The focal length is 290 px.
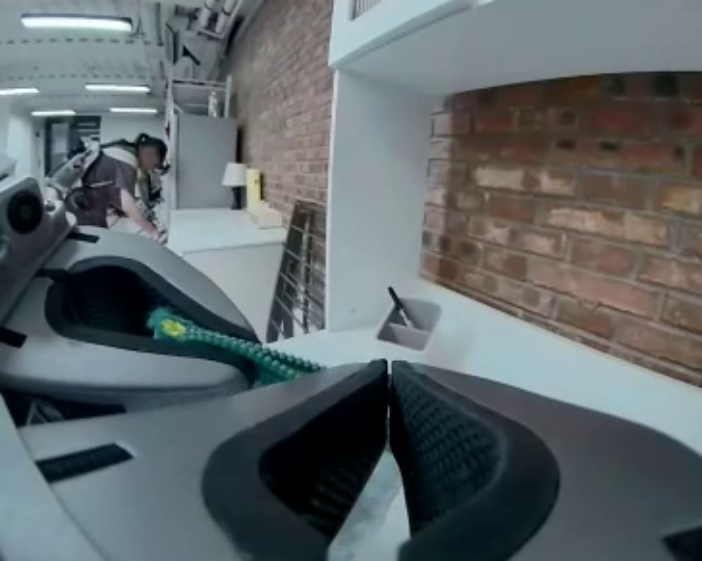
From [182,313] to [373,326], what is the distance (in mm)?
523

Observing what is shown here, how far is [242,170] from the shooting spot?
6.785ft

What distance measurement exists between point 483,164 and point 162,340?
622mm

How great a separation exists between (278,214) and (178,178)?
1192 millimetres

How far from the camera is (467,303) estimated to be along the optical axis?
0.56 metres

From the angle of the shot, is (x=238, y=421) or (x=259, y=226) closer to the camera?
(x=238, y=421)

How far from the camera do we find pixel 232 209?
231.0cm

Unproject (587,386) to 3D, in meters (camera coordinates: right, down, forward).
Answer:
(0.341, 0.175, 0.350)

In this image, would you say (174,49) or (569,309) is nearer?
(569,309)

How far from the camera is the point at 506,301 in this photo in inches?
22.28

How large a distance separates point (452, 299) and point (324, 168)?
2.632 ft

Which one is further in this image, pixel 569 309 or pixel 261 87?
pixel 261 87

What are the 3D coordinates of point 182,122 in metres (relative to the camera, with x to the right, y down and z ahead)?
(-1.418, -1.214, 2.019)

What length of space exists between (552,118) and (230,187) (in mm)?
2458

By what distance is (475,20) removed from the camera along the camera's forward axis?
217 mm

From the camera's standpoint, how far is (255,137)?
6.388 feet

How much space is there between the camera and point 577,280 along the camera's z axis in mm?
430

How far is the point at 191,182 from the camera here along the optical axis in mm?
2205

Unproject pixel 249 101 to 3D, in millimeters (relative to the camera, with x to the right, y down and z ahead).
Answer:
(-857, -1393, 2025)

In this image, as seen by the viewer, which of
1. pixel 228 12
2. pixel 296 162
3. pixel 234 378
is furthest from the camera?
pixel 228 12

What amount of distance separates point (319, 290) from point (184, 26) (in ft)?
11.97

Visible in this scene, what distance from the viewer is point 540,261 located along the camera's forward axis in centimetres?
48.3

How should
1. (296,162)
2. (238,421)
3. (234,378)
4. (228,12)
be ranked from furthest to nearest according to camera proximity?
(228,12) > (296,162) > (234,378) > (238,421)
